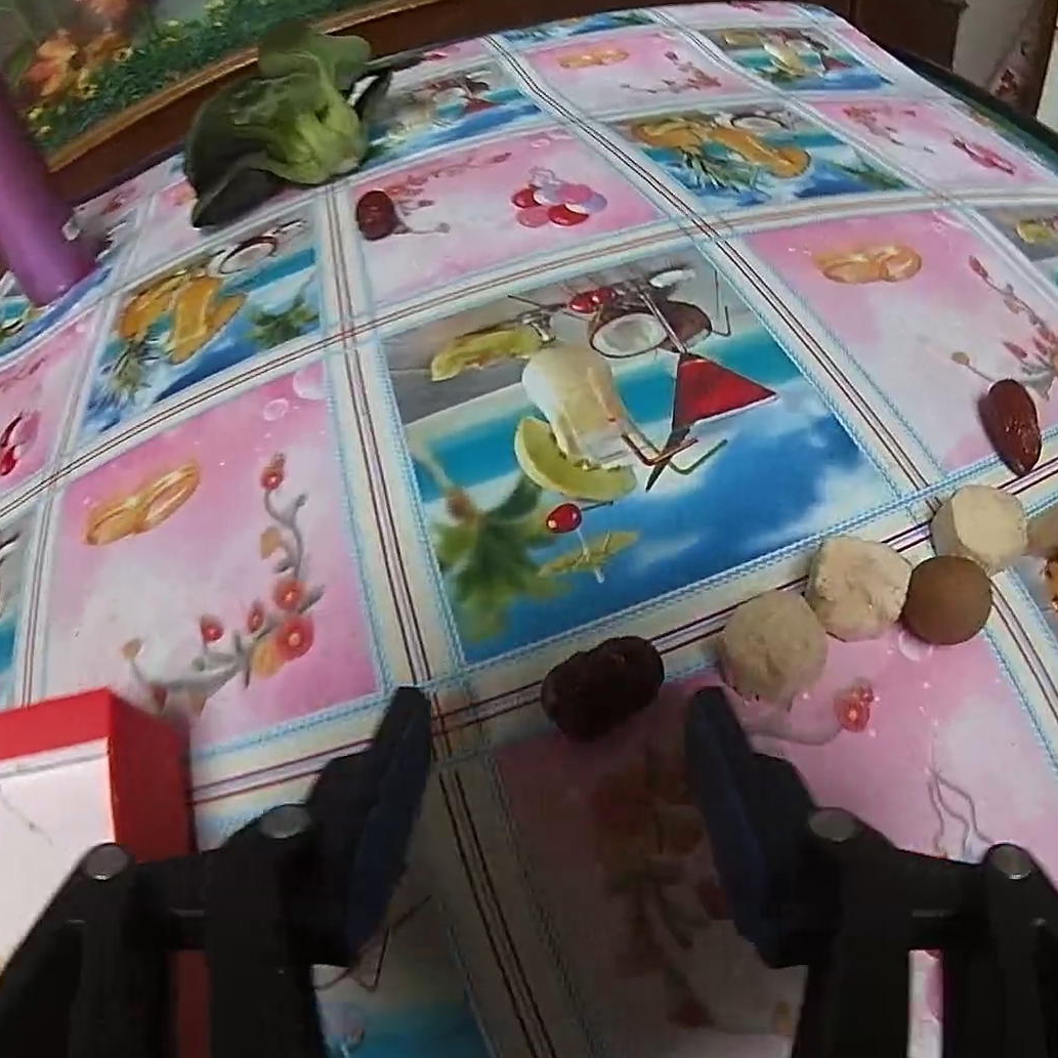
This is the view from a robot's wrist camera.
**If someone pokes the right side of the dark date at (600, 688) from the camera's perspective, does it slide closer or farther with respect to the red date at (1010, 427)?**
farther

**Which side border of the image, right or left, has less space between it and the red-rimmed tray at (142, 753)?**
left

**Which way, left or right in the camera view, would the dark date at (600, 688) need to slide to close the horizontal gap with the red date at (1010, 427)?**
right

